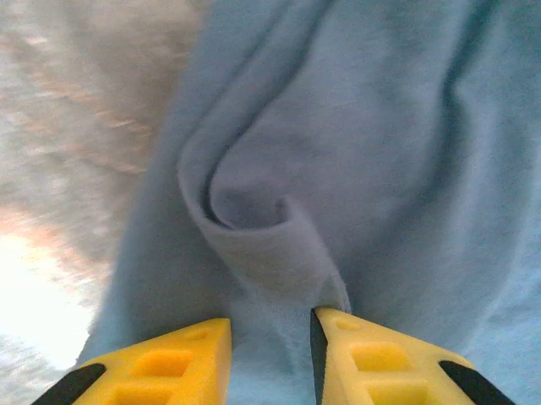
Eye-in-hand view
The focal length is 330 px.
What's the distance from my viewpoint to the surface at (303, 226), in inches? About 3.6 inches from the camera.
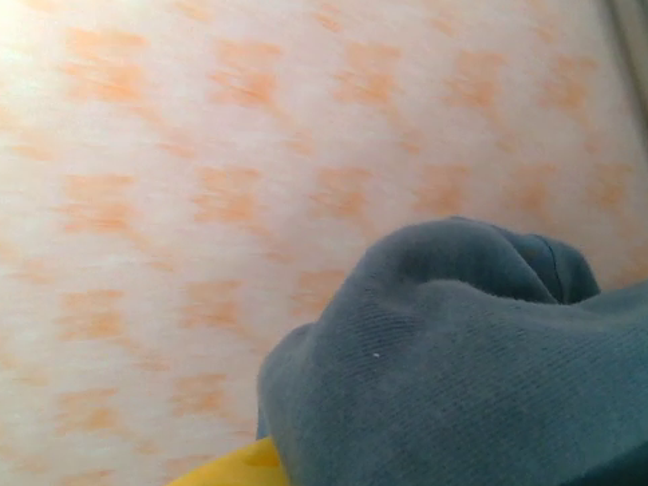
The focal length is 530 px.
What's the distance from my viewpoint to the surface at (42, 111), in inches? About 13.7 inches from the camera.
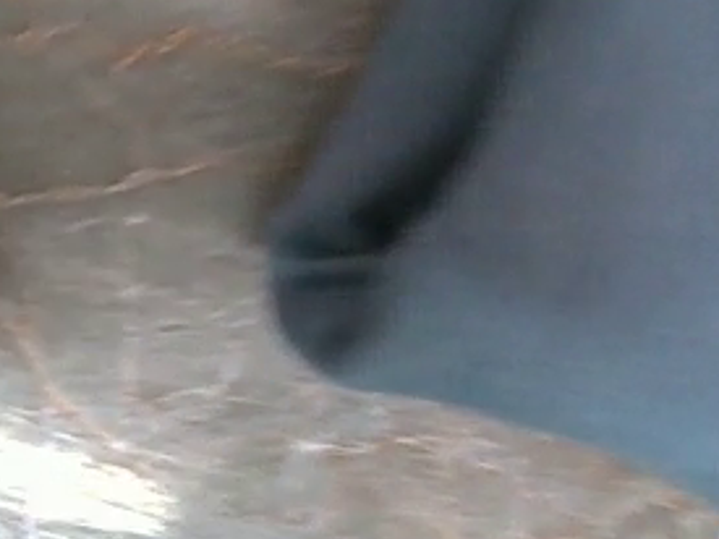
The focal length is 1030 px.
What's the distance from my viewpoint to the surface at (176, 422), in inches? About 5.2 inches from the camera.
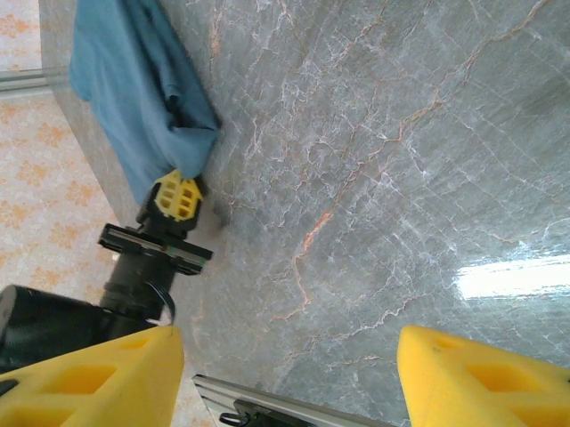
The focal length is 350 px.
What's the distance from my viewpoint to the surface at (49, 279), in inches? About 26.2 inches from the camera.
